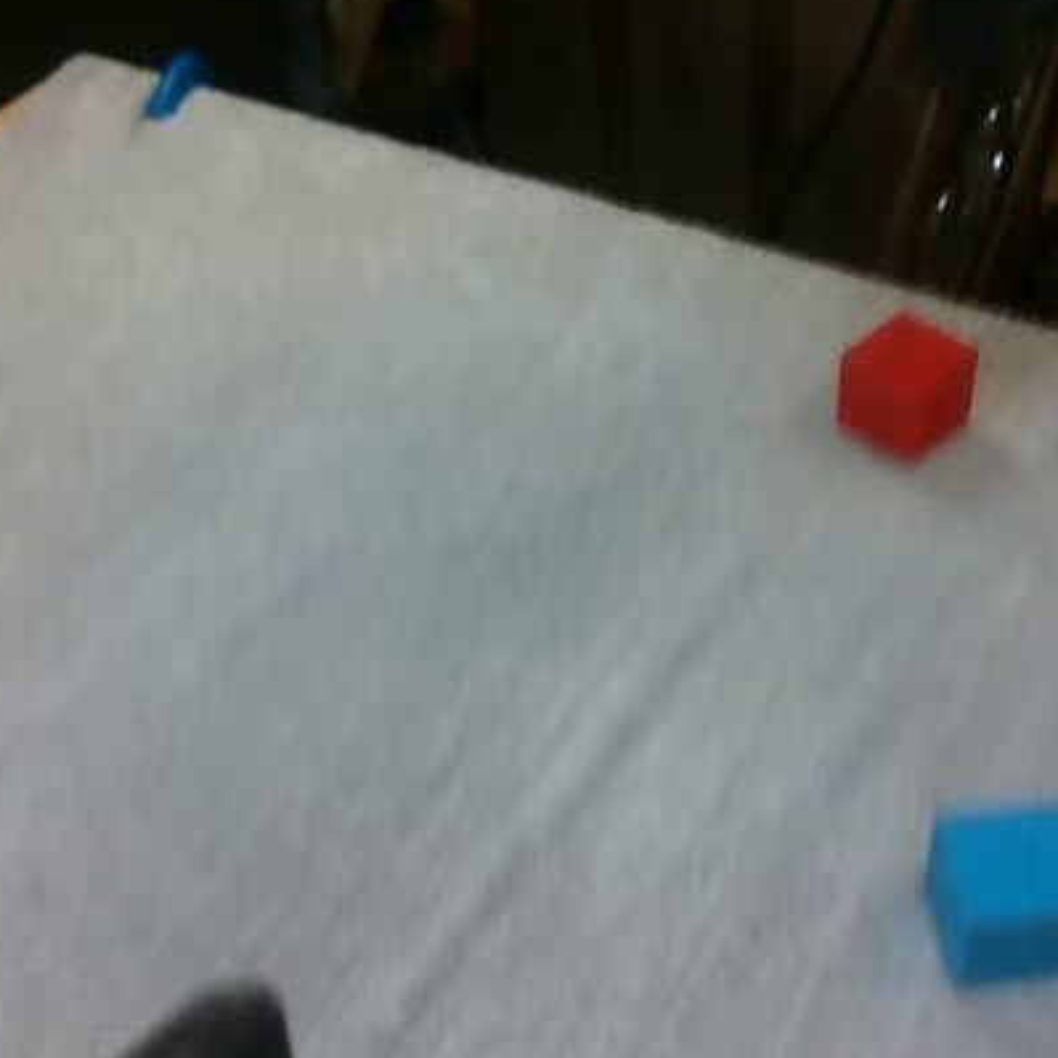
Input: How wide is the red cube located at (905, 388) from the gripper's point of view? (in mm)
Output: About 53 millimetres
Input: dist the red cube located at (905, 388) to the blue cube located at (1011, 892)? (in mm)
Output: About 192 millimetres
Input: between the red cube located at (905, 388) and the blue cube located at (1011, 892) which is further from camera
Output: The red cube
